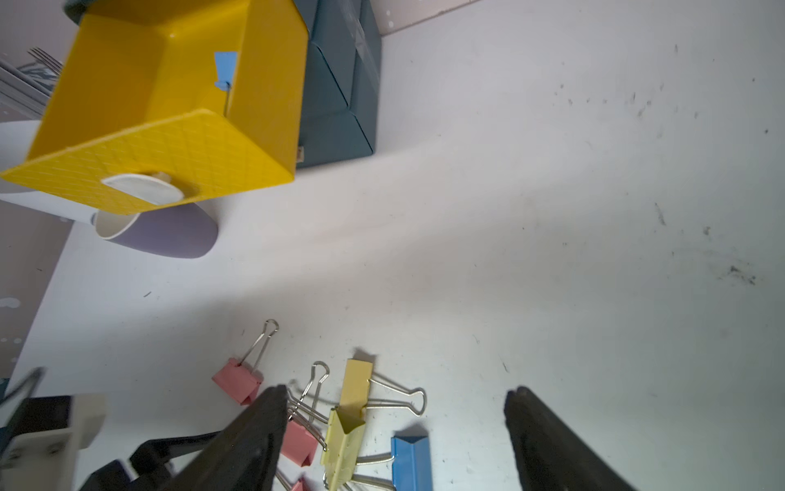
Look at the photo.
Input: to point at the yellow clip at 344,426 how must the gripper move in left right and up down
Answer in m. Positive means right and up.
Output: [-0.043, -0.150]
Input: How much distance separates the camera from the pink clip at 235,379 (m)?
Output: 0.301
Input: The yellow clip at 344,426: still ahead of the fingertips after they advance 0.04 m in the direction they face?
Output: Yes
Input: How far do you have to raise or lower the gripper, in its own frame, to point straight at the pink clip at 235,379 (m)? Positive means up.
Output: -0.171
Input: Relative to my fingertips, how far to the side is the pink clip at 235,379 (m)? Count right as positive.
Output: -0.174
